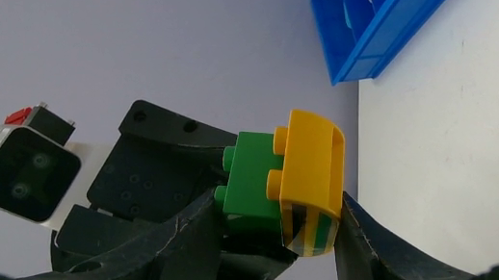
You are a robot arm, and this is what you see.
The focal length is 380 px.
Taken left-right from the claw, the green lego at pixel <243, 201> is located 0.4 inches left.
